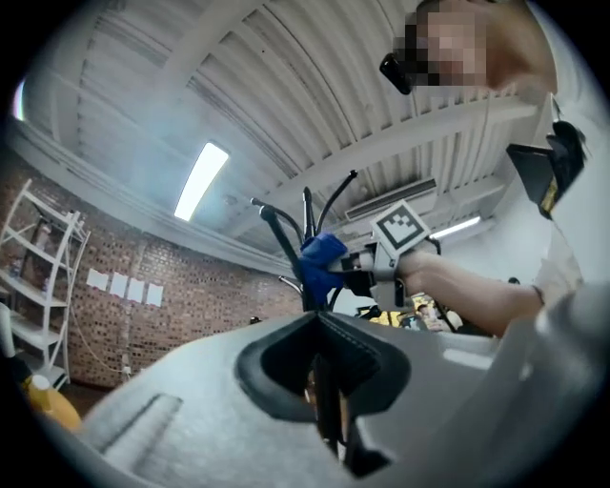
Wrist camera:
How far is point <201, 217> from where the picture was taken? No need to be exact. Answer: about 82 inches
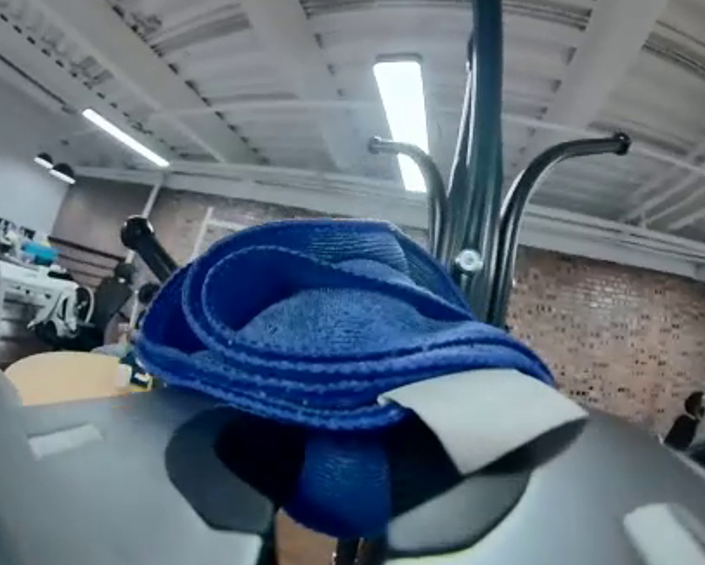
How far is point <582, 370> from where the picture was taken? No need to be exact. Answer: about 74 inches
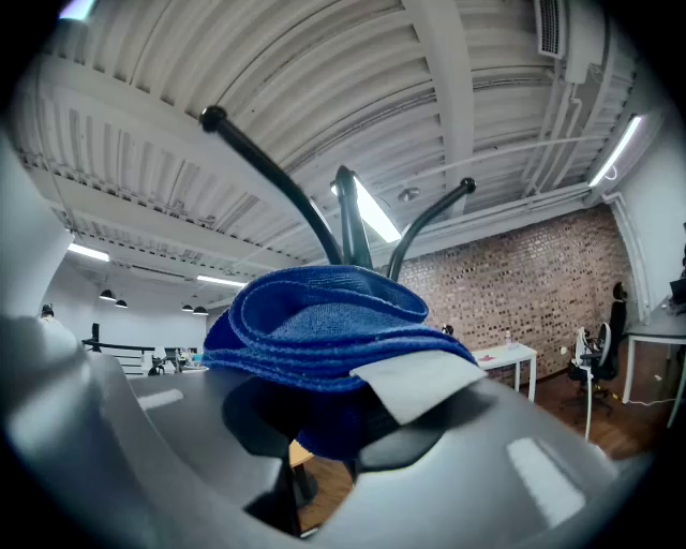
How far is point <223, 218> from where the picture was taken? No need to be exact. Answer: about 69 inches
